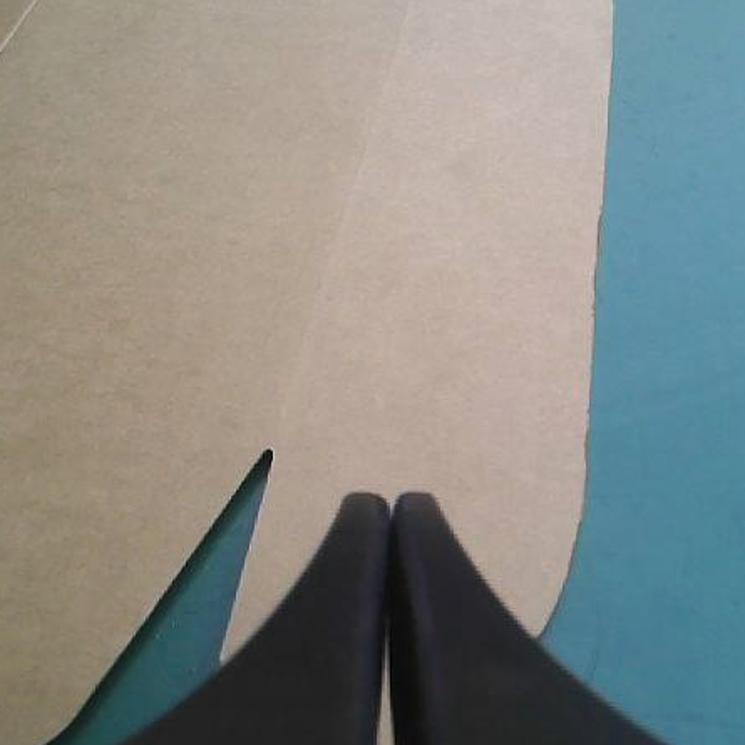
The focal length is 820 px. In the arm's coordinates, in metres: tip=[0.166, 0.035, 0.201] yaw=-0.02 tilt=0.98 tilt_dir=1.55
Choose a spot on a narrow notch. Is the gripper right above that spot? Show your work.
Narrow notch: pixel (240, 516)
Going straight down, the gripper lands at: (379, 721)
Gap right in the picture ≈ -0.043 m
Gap up in the picture ≈ 0.056 m
Picture right, in the arm's axes = (cos(yaw), sin(yaw)) = (cos(-0.02), sin(-0.02)) = (1.000, -0.020)
Picture up, in the arm's axes = (-sin(yaw), cos(yaw)) = (0.020, 1.000)
Move = gap right * picture right + gap up * picture up = -0.043 * (1.000, -0.020) + 0.056 * (0.020, 1.000) = (-0.042, 0.057) m
New position = tip + move = (0.166, 0.035) + (-0.042, 0.057) = (0.124, 0.092) m
Length of the move = sqrt((-0.042)^2 + 0.057^2) = 0.071 m
Lined up (within 0.02 m)? 0.071 >= 0.02, so no
